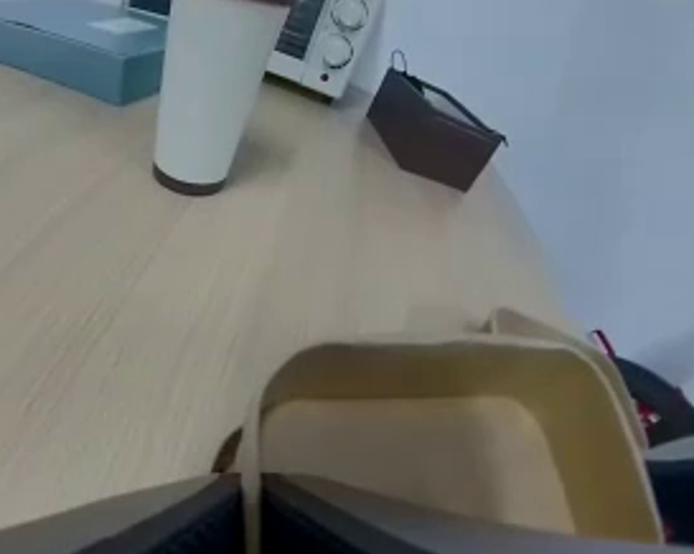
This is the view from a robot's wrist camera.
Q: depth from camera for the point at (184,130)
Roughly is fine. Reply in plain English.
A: It's roughly 264 millimetres from the lens.
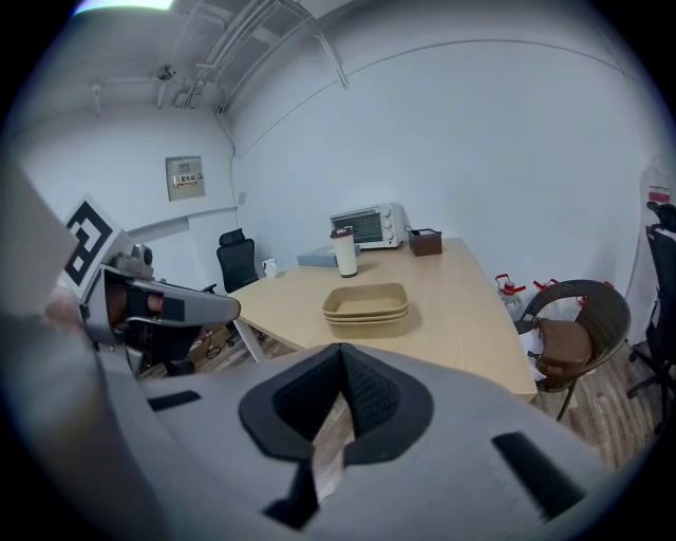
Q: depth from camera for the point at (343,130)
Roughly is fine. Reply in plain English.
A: It's roughly 1010 millimetres from the lens.
